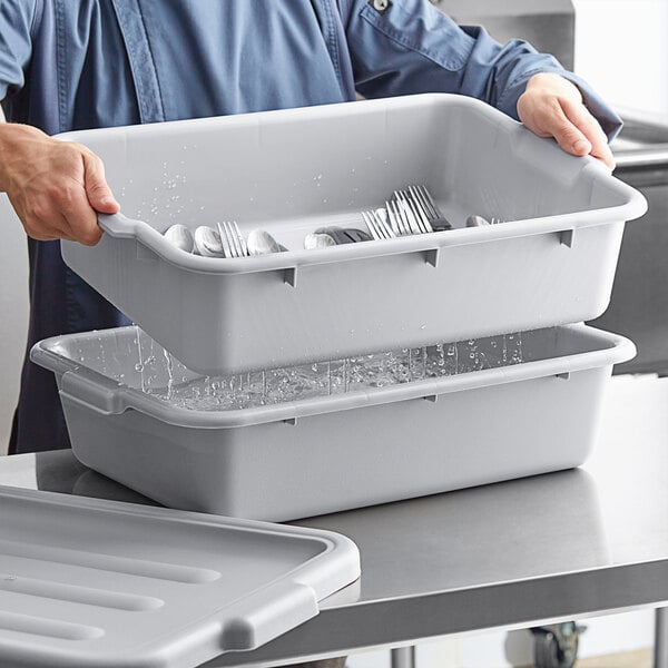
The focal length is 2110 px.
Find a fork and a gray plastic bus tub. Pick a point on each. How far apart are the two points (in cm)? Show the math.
Fork: at (424, 208), depth ≈ 242.6 cm
Gray plastic bus tub: at (334, 431), depth ≈ 208.3 cm
Difference in the image plane ≈ 26.2 cm
Depth difference = 242.6 - 208.3 = 34.3 cm
Straight-line distance = √(difference in the image plane² + depth difference²) = √(26.2² + 34.3²) = 43.2 cm
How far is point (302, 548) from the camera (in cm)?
201.5
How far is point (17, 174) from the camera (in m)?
2.056
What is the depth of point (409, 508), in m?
2.149
